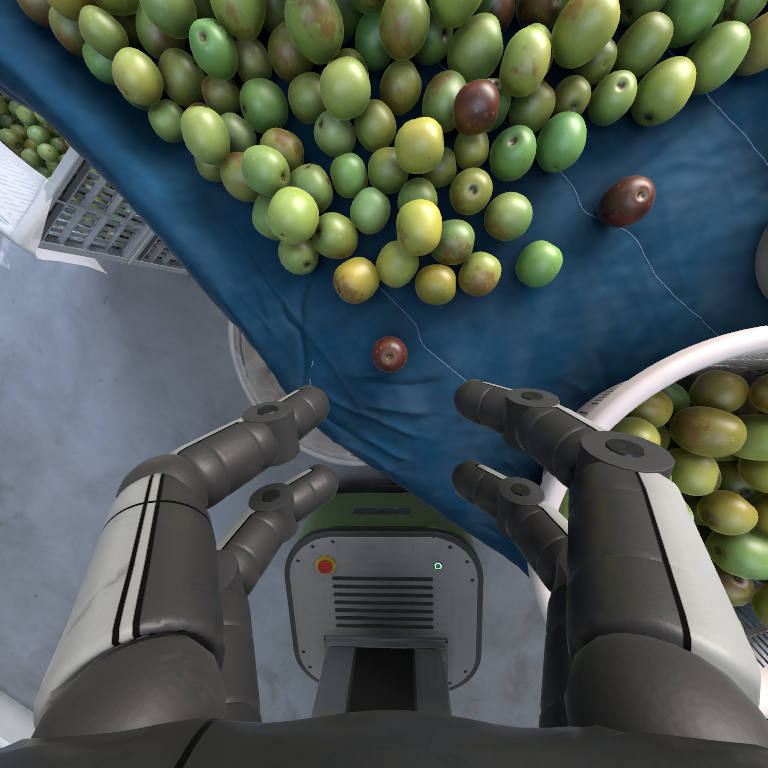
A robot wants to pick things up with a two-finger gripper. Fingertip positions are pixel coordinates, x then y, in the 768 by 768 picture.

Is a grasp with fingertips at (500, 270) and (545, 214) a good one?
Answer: No

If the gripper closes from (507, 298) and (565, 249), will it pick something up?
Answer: Yes

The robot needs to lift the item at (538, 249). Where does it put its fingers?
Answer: [[503, 313], [559, 218]]

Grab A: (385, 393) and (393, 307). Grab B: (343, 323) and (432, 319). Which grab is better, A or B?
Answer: A

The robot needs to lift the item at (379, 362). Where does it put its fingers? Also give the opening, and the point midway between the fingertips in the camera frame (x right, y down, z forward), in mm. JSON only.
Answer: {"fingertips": [[362, 341], [418, 361]], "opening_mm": 49, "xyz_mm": [5, -27, 264]}

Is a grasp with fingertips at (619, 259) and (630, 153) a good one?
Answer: Yes

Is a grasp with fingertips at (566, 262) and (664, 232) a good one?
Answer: No

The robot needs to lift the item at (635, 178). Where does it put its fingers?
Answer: [[601, 173], [625, 243]]

